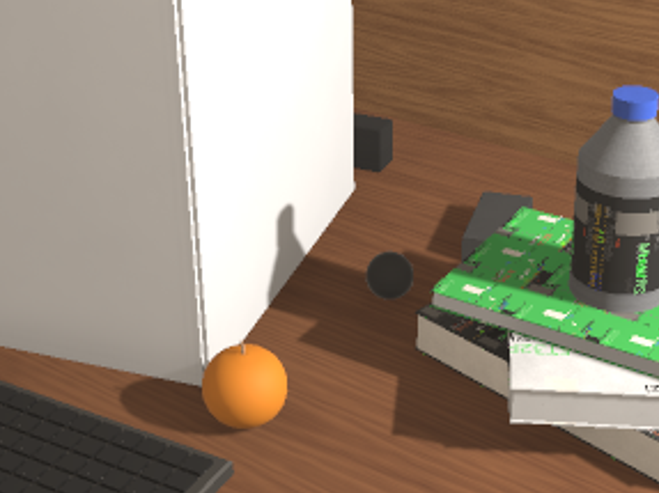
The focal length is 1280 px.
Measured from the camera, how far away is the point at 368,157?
50.28 inches

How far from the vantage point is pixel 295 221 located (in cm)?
109.8

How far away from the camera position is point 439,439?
0.908 m

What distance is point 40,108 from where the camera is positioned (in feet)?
2.941

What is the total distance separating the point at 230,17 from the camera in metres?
0.901

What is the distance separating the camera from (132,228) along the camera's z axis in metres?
0.919

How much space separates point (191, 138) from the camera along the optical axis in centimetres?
87.0
